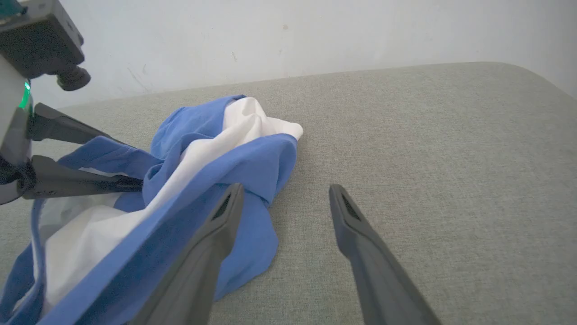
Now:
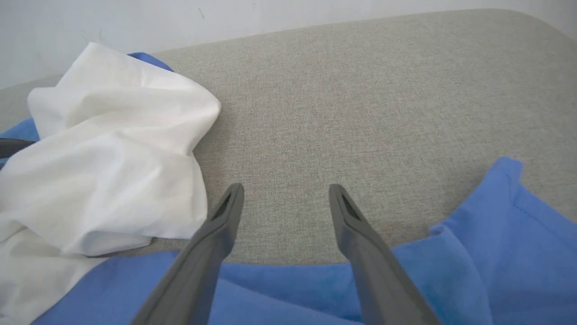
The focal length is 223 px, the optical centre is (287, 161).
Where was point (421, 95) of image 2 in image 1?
[426, 139]
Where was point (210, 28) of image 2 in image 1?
[240, 68]
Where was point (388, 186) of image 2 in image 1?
[398, 215]
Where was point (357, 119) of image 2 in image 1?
[372, 158]
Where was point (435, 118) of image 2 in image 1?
[438, 160]
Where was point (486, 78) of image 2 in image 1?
[483, 126]
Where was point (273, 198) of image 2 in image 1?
[302, 220]
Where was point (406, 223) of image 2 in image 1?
[414, 246]
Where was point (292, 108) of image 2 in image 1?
[316, 145]
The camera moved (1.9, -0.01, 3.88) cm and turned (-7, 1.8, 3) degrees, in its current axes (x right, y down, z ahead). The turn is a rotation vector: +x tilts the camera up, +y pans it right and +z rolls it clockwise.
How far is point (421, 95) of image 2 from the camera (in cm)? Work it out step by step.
Same point in image 1: (426, 139)
Lens distortion: small
Without the rotation = (426, 139) rotated by (7, -1.8, -3) degrees = (417, 105)
Disparity in y = 105 - 95 = 10 px
Pixels from centre = 105 - 161 = -56 px
Depth = (focal length * move down - pixels from centre * move ahead) / disparity = (223 * (-0.01) - (-56) * 3.88) / 10 = (-2.23 - (-217.28)) / 10 = 215.05 / 10 = 21.5 cm
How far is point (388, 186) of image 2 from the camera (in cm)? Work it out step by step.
Same point in image 1: (398, 215)
Lens distortion: small
Without the rotation = (398, 215) rotated by (7, -1.8, -3) degrees = (389, 181)
Disparity in y = 181 - 186 = -5 px, too small to triangulate
Depth ~ 16.0 cm
